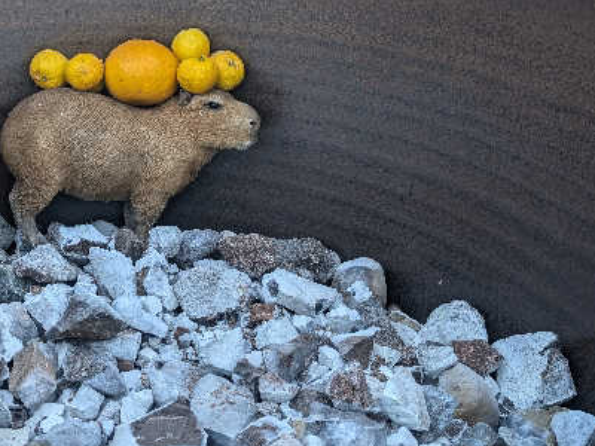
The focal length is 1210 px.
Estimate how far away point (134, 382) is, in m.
0.816
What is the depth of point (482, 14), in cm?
84.4
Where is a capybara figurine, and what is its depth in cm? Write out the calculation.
Location: (115, 150)
Opposite edges: (8, 165), (261, 124)
Size in the image = √((261 - 8)² + (165 - 124)²) = 256 px
Actual size ≈ 19.8 cm
Distance from the camera = focal length · actual size / size in the image = 1210 · 19.8 / 256 = 93.6 cm
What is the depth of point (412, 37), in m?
0.876
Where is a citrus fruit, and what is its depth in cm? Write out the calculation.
Location: (140, 72)
Opposite edges: (104, 69), (174, 76)
Size in the image = √((174 - 104)² + (76 - 69)²) = 70 px
Actual size ≈ 5.5 cm
Distance from the camera = focal length · actual size / size in the image = 1210 · 5.5 / 70 = 95.1 cm
